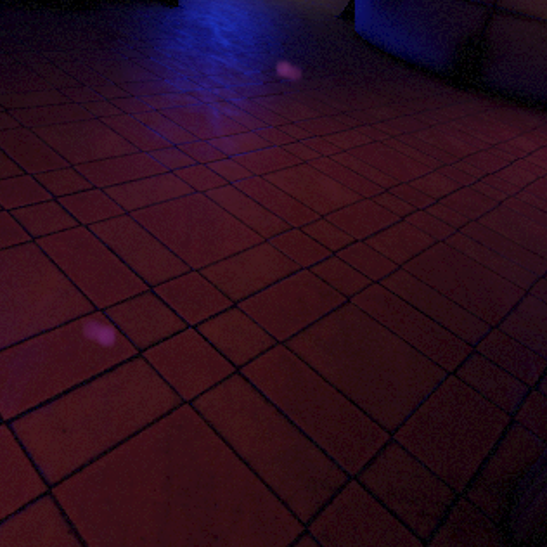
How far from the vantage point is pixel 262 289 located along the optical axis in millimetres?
4369

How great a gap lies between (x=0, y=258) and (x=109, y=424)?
1543 millimetres

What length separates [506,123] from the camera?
10.5 m

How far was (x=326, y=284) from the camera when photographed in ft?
15.3

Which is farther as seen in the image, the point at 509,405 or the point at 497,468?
the point at 509,405

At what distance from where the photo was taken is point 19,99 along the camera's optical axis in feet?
19.1

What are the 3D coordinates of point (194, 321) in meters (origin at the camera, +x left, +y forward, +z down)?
(0.56, 3.87, 0.30)

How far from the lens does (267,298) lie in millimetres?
4305

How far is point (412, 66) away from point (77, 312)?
37.3 ft

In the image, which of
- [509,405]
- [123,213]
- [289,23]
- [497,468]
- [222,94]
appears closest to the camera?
[497,468]

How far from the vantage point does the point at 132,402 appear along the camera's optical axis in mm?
3204

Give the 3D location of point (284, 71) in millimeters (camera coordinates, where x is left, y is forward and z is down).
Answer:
(-191, 9585, -3642)

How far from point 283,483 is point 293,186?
349cm

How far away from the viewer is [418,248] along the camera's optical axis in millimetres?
5628

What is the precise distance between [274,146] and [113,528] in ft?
16.2

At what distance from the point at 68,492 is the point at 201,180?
3.41 metres

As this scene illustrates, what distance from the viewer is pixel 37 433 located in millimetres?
2872

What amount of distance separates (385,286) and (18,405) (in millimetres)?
3072

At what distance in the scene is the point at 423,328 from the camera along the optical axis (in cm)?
460

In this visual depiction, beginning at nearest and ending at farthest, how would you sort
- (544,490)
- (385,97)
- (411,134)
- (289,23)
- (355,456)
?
(544,490)
(355,456)
(411,134)
(385,97)
(289,23)

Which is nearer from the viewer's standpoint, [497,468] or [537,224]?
[497,468]

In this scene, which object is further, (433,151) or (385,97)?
(385,97)

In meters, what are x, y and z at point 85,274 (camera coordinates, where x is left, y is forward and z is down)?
(1.36, 3.89, -0.01)
